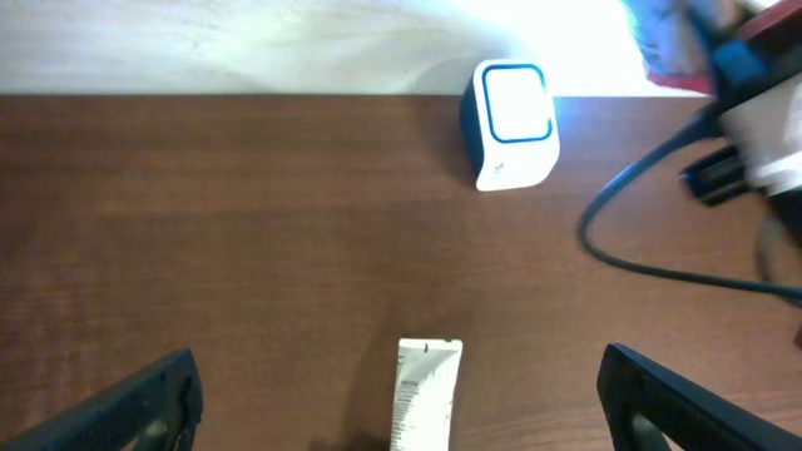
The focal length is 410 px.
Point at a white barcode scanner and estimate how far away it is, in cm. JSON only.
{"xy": [508, 120], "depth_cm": 44.1}
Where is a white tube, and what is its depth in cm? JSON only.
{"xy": [416, 419], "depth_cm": 33.2}
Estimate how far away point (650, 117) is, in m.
0.583
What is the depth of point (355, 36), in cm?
43.7
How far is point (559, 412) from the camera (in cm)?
39.3
